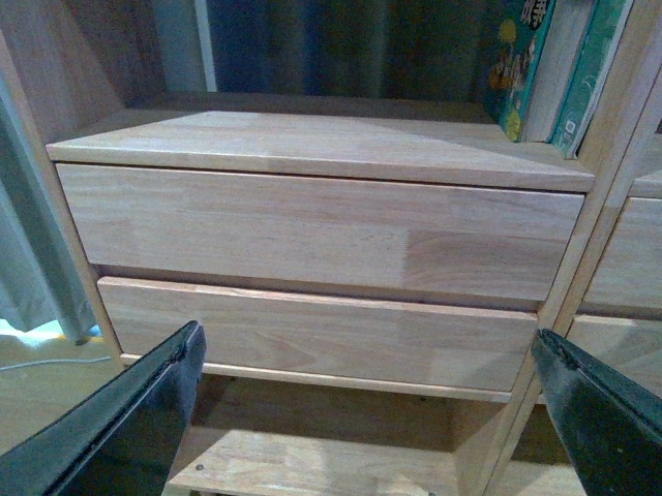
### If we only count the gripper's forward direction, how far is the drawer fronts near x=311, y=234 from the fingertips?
around 12.6 inches

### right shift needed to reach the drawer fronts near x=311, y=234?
nope

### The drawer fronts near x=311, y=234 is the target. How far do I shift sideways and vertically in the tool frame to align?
1.1 inches left / 5.4 inches down

